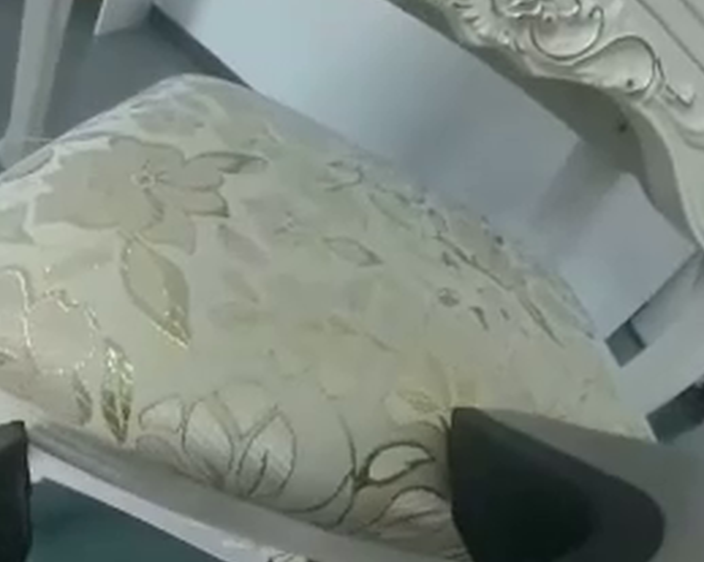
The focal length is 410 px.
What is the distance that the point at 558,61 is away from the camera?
25.2 cm

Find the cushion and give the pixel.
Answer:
[229, 302]

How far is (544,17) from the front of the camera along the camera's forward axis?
234 millimetres

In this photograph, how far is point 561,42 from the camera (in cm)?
24.5

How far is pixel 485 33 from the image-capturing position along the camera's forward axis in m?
0.241

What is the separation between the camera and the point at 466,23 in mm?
236
